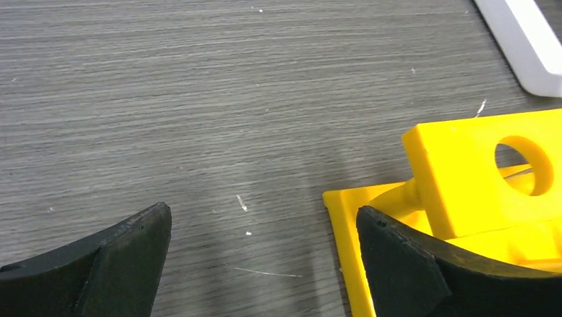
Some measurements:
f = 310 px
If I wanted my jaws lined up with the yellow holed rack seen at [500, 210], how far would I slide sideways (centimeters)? Probably 7.3cm right.
